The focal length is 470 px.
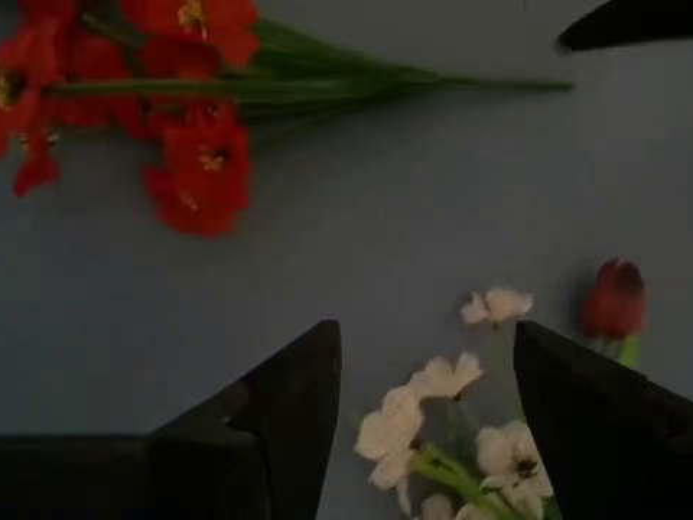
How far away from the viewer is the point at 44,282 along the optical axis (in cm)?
17.8

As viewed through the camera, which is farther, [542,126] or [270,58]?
[542,126]

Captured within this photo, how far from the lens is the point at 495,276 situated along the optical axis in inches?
9.75

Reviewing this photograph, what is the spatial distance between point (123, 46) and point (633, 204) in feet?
0.98

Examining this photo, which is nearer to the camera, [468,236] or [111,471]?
[111,471]

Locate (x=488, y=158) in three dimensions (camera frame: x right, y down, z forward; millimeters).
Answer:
(81, -58, 258)

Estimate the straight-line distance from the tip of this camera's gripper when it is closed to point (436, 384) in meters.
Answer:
0.12

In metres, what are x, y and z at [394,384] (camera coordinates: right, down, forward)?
(0.023, 0.059, 0.218)

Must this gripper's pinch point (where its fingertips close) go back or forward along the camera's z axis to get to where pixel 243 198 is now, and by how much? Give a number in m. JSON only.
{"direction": "forward", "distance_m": 0.072}

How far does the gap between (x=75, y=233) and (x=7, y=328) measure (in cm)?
3.9

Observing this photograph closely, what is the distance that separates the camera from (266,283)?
0.20 m

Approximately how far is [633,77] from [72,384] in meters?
0.38

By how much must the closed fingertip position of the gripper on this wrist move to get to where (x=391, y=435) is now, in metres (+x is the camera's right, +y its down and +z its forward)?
(-0.003, 0.046, 0.066)

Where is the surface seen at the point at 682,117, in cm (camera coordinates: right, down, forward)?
(25.4, -10.8, 33.0)

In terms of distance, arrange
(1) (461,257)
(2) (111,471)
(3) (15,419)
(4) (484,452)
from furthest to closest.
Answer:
(1) (461,257), (4) (484,452), (3) (15,419), (2) (111,471)

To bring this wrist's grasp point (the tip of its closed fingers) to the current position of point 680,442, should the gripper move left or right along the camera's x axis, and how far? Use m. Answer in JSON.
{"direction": "right", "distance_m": 0.019}

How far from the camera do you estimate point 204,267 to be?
0.20 m

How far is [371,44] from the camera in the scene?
24.3 cm

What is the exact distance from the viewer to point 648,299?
288mm

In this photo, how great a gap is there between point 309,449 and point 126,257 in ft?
0.45

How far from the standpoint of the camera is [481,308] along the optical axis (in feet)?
0.76

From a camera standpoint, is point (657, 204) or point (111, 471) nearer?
point (111, 471)

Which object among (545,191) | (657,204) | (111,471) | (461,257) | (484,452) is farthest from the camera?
(657,204)

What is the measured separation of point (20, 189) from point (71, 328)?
0.05m

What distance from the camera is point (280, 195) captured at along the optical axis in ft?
0.70

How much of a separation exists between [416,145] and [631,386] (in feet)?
0.63

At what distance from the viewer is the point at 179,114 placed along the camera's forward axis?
176mm
